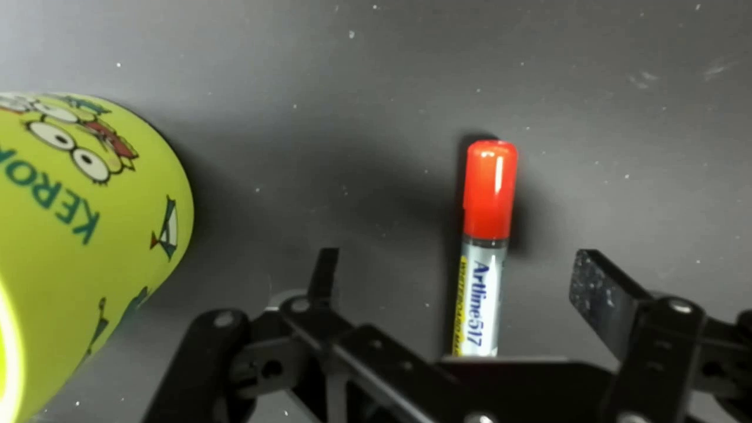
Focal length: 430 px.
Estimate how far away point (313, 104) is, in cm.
16.5
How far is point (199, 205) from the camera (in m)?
0.17
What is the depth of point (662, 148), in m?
0.18
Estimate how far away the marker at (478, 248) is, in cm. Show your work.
Real size ≈ 1.7 cm
Edge pixels: (462, 247), (506, 250)
Size in pixels = √((506 - 462)² + (250 - 247)²) = 44 px
Depth = focal length · real size / size in pixels = 430 · 1.7 / 44 = 16.6 cm
